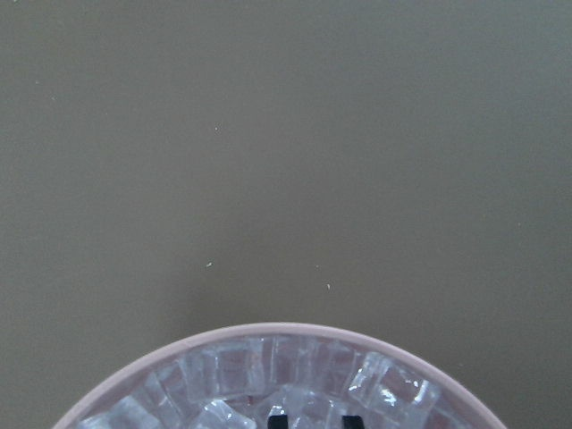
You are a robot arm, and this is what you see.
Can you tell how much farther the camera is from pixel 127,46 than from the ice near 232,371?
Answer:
7.0 centimetres farther.
